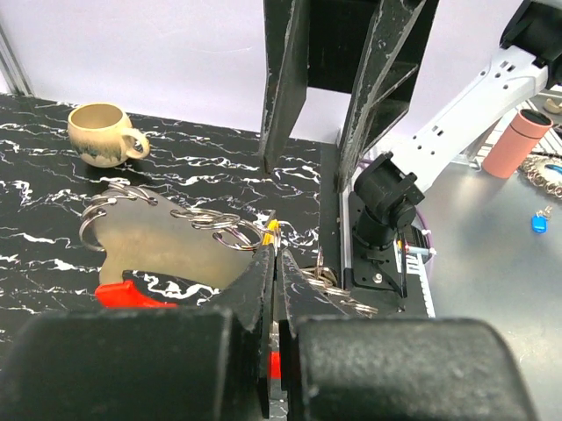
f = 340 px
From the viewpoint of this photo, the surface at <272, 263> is thirteen centimetres away.
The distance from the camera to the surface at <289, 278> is eleven centimetres.
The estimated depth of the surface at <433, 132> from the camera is forty-four centimetres.
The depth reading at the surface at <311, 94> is seventy-two centimetres.
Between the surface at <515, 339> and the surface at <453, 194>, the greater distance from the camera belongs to the surface at <453, 194>.
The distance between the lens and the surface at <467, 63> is sixty-six centimetres.
